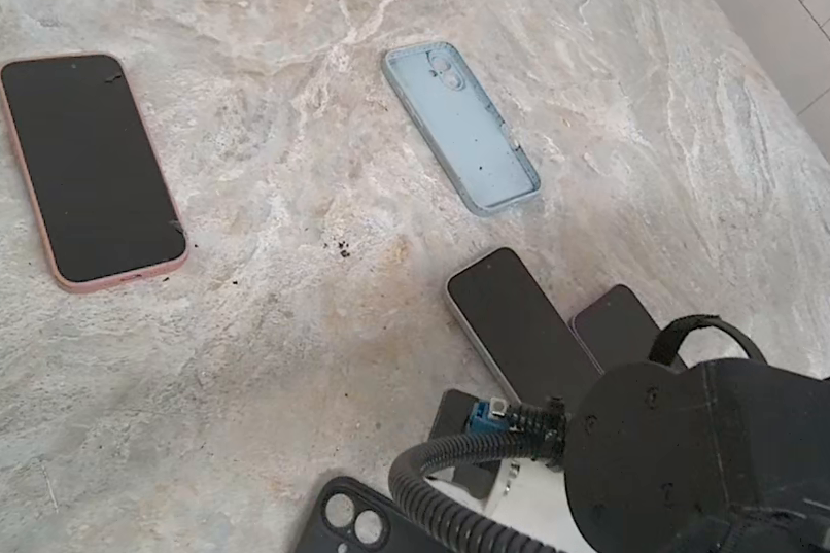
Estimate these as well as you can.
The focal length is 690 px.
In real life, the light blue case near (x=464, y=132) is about 5.9 in long.
